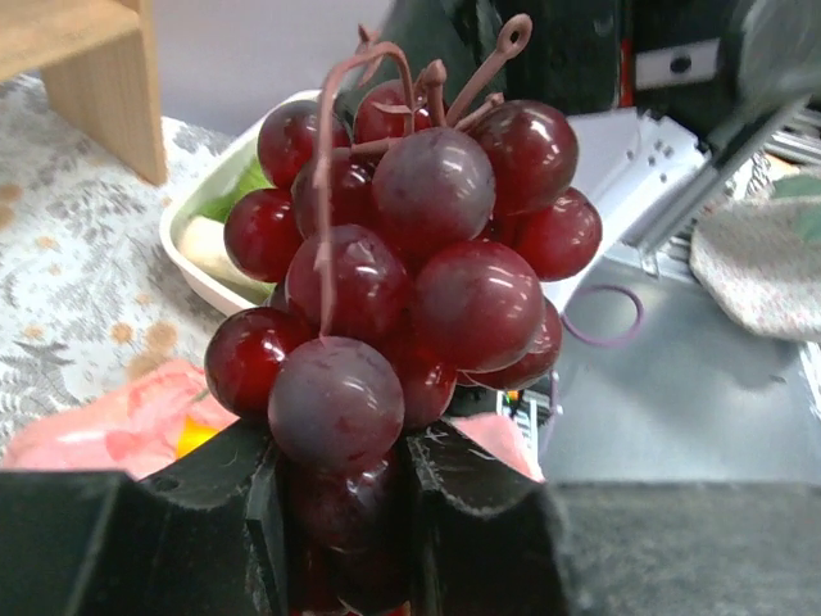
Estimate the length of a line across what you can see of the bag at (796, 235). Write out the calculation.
True size ~ 22.0 cm
Opposite edges: (783, 177), (819, 340)
Apparent size = sqrt((819 - 783)**2 + (340 - 177)**2) = 167 px
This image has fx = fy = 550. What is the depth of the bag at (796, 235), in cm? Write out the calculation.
Depth = focal length * true size / apparent size = 550 * 22.0 / 167 = 72.5 cm
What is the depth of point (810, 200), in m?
0.690
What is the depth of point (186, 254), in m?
0.524
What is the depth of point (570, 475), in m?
0.564
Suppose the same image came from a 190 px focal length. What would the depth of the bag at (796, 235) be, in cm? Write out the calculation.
Depth = focal length * true size / apparent size = 190 * 22.0 / 167 = 25.0 cm
